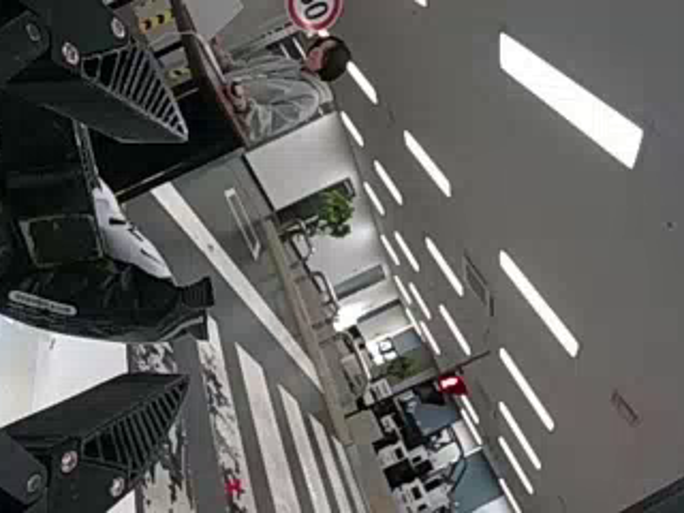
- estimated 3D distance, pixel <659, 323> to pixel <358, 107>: 5.9 m
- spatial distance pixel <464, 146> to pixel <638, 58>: 2.6 m
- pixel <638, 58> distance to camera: 2.2 m
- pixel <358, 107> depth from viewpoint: 7.8 m
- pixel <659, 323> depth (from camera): 2.9 m
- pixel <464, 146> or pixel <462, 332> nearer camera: pixel <464, 146>
